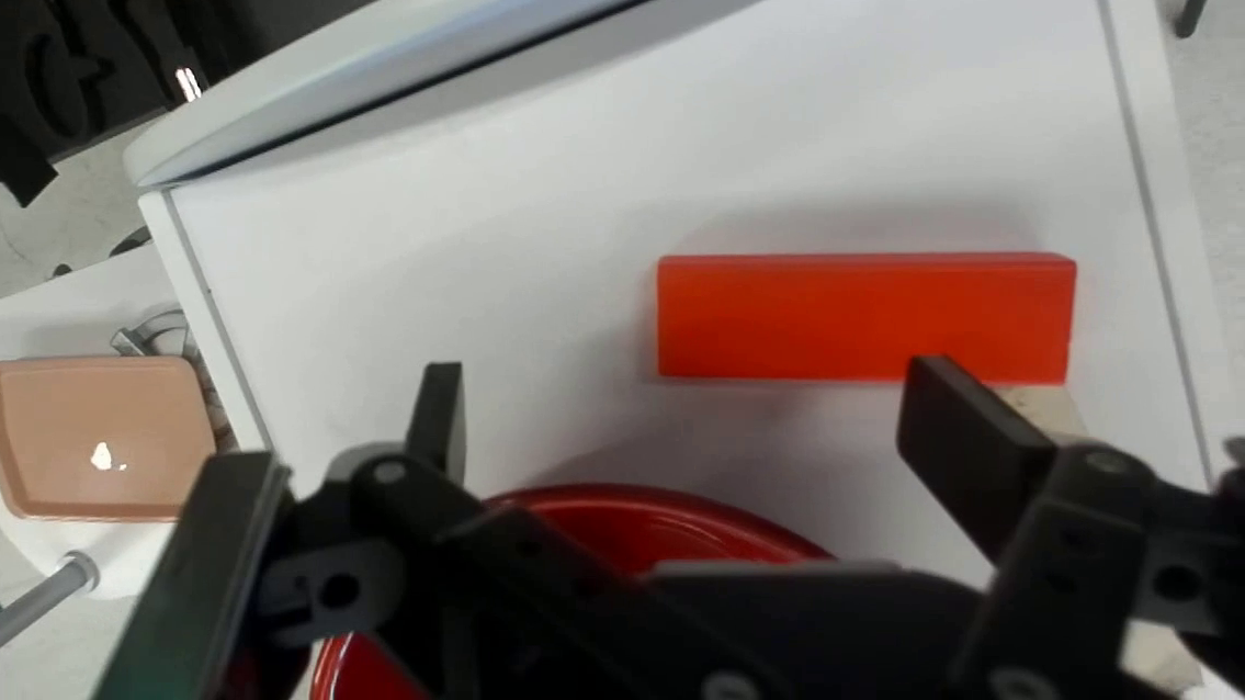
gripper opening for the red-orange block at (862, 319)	3.1 cm.
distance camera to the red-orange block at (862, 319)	19.3 cm.
